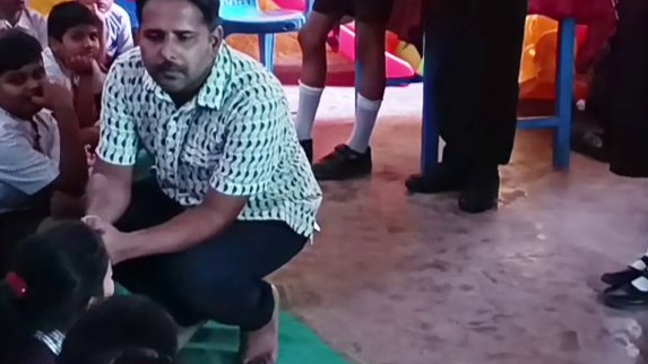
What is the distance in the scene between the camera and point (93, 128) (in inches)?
138

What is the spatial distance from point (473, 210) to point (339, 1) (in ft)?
2.71

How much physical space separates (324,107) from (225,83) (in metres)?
2.57

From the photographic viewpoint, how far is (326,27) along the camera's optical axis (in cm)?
407

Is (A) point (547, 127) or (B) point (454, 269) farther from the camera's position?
(A) point (547, 127)

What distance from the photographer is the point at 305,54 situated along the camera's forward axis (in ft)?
13.6

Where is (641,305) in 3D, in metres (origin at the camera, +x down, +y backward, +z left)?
(0.30, -3.09, -0.77)

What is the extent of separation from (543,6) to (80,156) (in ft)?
5.87

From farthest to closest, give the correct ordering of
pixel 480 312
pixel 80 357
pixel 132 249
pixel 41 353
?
pixel 480 312 > pixel 132 249 > pixel 41 353 > pixel 80 357

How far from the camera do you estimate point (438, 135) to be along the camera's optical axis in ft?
13.3

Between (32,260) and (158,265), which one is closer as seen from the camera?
(32,260)

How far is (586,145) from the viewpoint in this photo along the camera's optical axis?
4450 millimetres

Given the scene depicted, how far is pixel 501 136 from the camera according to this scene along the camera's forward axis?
3761mm

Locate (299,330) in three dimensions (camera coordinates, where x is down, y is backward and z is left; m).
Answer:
(0.34, -2.86, 0.06)

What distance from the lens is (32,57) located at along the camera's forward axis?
2937 mm

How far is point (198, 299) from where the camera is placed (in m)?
2.51

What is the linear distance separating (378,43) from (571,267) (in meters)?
1.07

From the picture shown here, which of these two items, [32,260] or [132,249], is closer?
[32,260]

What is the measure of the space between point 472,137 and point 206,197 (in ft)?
4.88

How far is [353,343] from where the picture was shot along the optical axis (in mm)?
2839

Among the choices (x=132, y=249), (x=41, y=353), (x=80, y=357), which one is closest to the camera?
(x=80, y=357)

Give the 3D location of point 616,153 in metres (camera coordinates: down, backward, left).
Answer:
(-0.07, -3.03, -0.70)

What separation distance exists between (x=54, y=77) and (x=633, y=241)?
1707 millimetres
